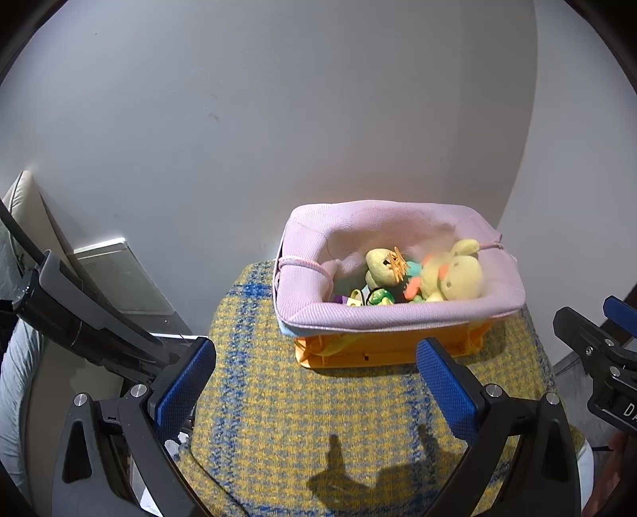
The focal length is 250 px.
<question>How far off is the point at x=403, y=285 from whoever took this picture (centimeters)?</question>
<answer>Roughly 35.2 cm.</answer>
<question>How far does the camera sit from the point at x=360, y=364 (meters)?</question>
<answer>0.314 m or so.</answer>
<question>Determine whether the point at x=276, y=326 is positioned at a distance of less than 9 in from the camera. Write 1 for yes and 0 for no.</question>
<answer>0</answer>
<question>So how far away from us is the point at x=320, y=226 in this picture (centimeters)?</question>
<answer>33.6 cm or so.</answer>
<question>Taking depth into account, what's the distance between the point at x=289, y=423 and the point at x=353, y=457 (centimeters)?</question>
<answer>I'd say 9.4 cm.</answer>
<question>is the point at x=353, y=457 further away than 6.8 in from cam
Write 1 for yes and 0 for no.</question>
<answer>1</answer>
